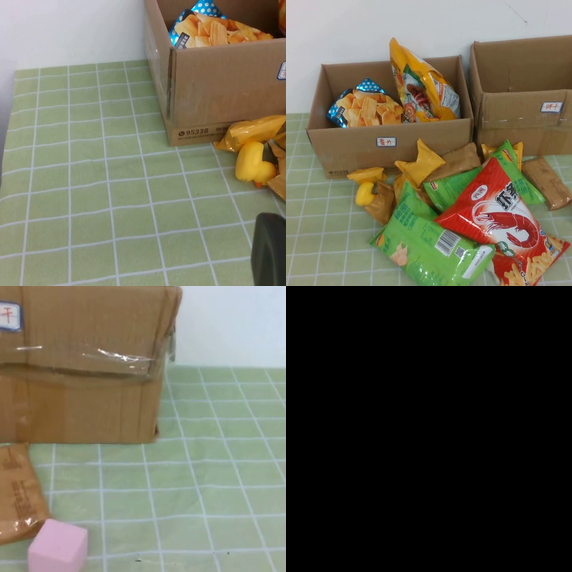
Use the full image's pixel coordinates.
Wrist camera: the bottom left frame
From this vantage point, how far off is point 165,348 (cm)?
48 cm
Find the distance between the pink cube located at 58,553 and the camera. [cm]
39 cm
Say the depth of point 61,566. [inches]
15 in
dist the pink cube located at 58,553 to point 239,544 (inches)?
7 in
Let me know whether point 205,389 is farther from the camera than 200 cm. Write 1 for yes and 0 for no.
0
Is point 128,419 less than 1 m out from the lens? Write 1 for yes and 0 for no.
1
